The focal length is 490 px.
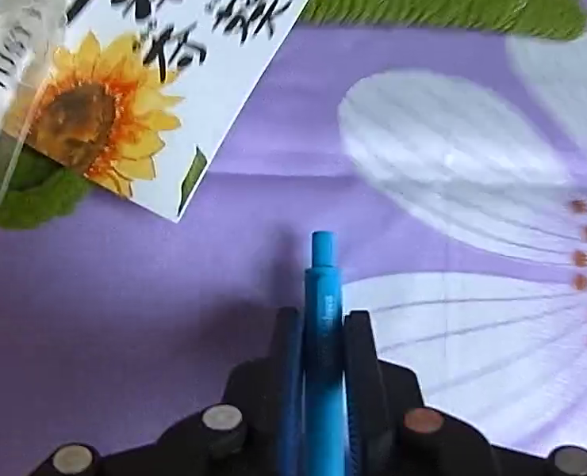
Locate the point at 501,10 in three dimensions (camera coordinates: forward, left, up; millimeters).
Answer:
(160, -80, 87)

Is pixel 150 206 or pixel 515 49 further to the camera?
pixel 515 49

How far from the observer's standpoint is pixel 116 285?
0.145 m

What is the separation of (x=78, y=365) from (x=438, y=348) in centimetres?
10.8

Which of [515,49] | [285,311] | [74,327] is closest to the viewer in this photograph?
[285,311]

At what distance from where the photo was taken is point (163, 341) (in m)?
0.139

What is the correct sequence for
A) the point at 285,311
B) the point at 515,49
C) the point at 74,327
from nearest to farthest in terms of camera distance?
1. the point at 285,311
2. the point at 74,327
3. the point at 515,49

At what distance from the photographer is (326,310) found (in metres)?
0.124

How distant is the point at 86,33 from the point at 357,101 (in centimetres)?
9.7

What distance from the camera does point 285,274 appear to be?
0.473ft

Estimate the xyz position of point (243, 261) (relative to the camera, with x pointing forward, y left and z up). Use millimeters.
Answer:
(146, 15, -7)

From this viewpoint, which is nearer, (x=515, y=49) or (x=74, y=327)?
(x=74, y=327)

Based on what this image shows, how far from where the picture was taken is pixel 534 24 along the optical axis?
0.534 feet

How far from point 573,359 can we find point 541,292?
0.080ft

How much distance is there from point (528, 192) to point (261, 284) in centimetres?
9.2

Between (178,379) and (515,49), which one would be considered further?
(515,49)

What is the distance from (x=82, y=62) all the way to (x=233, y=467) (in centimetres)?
12.9

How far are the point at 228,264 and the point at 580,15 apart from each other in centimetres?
16.9

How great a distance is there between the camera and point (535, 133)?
0.511ft

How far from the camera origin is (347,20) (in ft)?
0.550

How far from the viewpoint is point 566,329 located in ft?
0.438

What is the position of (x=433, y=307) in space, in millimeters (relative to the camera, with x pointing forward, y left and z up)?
(139, -41, -21)

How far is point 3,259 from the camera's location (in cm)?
14.9
